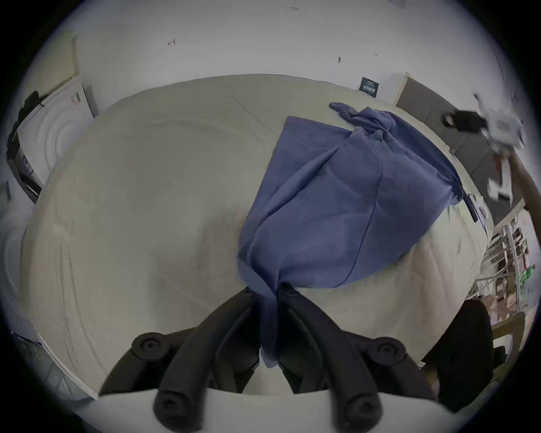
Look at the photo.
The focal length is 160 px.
the point at (308, 265) depth (from camera):
5.3 in
the point at (143, 222) distance from viewpoint:
5.5 in
the point at (372, 290) camera range:
5.2 in
the point at (224, 124) vs the point at (157, 152) depth delta:
1.9 in
depth of the point at (255, 252):
5.1 in
line length the point at (255, 252) to the point at (157, 152):
8.8 in
Distance (the point at (380, 298), the point at (308, 265)):
3.6 in
the point at (380, 298) camera range:
5.0 in
